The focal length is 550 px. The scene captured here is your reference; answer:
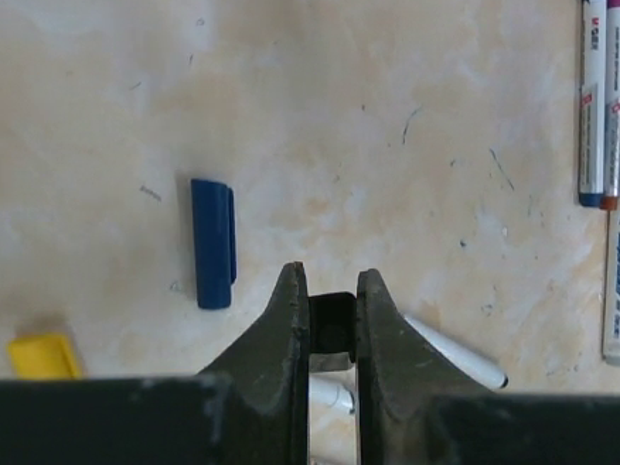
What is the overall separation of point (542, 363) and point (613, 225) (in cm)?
8.2

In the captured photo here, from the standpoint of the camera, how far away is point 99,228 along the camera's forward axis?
0.168m

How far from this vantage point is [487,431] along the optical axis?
0.033 m

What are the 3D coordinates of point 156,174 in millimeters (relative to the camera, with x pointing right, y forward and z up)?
(-48, 174, 18)

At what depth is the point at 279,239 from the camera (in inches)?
7.73

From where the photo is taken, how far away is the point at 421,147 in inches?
8.70

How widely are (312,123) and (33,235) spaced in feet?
0.315

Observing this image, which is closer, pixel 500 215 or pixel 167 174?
pixel 167 174

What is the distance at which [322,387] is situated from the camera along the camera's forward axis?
20.3cm

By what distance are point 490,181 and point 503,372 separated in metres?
0.087

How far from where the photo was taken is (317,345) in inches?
5.28

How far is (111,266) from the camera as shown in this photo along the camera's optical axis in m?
0.171

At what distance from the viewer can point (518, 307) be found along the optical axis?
25.9 cm

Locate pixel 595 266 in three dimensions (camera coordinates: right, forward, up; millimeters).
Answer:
(150, 284, -18)

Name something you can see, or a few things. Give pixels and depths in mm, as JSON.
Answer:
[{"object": "dark cap", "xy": [331, 321], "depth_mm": 135}]

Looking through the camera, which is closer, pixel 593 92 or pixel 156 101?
pixel 156 101

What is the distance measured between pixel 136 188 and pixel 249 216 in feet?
0.126

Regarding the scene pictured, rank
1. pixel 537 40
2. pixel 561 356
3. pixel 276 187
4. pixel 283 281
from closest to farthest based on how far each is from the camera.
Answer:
pixel 283 281
pixel 276 187
pixel 537 40
pixel 561 356
